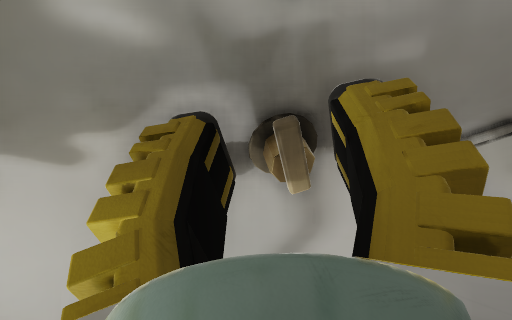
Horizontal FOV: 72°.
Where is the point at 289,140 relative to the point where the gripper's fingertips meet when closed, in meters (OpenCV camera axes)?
(0.005, -0.005, 0.018)

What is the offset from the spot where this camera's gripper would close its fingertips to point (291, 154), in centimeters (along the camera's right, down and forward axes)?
(0.7, 0.0, 2.2)

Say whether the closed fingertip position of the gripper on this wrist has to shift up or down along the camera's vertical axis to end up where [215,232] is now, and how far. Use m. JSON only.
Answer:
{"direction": "down", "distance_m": 0.024}

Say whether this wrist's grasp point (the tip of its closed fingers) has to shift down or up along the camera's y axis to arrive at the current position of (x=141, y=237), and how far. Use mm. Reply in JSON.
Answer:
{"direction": "down", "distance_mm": 20}

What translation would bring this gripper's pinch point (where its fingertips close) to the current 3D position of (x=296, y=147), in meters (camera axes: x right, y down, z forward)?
(0.008, -0.003, 0.021)

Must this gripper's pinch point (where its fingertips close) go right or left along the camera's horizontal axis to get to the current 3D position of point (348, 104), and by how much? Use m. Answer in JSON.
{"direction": "right", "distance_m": 0.019}

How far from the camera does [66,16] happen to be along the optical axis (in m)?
0.119

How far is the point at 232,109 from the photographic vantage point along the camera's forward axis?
6.00 inches

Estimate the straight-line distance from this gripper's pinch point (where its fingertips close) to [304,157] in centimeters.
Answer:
2.8

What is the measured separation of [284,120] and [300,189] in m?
0.034

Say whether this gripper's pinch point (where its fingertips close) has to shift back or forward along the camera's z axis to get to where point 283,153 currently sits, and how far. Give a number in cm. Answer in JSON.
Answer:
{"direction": "forward", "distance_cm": 2.1}

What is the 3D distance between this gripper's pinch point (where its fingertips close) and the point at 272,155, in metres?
0.033

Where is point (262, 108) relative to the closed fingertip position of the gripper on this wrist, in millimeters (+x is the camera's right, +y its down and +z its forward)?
(-5, -21, 37)

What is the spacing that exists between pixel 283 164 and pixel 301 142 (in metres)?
0.012

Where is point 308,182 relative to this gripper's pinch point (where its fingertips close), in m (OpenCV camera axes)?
(0.015, 0.012, 0.033)

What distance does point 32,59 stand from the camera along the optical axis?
125 millimetres

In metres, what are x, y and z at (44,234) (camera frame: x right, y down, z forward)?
(-0.103, 0.036, 0.171)

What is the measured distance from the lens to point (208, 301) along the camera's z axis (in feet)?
0.140

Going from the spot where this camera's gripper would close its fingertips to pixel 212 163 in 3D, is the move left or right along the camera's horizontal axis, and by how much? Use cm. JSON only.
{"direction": "left", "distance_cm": 2.1}
